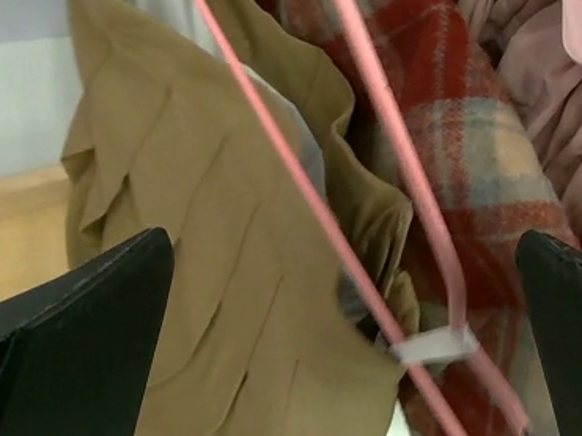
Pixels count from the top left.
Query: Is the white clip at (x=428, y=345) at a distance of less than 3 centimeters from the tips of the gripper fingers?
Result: No.
